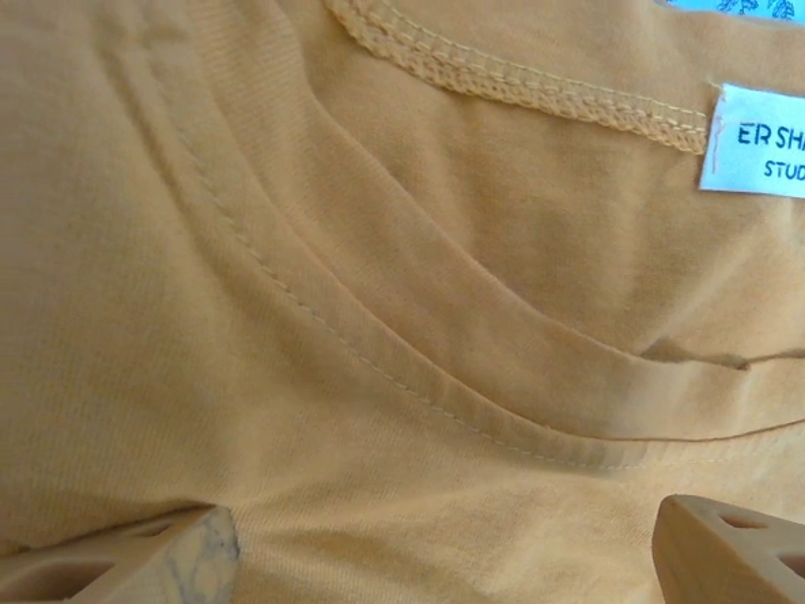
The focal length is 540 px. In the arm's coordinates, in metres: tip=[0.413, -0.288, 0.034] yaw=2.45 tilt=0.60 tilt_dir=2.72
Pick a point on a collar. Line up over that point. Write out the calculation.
Collar: at (449, 395)
Where the gripper would land: (402, 489)
Offset right in the image ≈ 0.011 m
Offset up in the image ≈ 0.018 m
Image right, in the arm's axes = (cos(yaw), sin(yaw)) = (cos(2.45), sin(2.45)) = (-0.770, 0.638)
Image up, in the arm's axes = (-sin(yaw), cos(yaw)) = (-0.638, -0.770)
Move = offset right × image right + offset up × image up = 0.011 × (-0.770, 0.638) + 0.018 × (-0.638, -0.770) = (-0.020, -0.007) m
Goal = tip + move = (0.413, -0.288) + (-0.020, -0.007) = (0.393, -0.295) m
Distance to move = √((-0.020)² + (-0.007)²) = 0.021 m
Lined up before the move (within 0.02 m)? 0.021 ≥ 0.02, so no
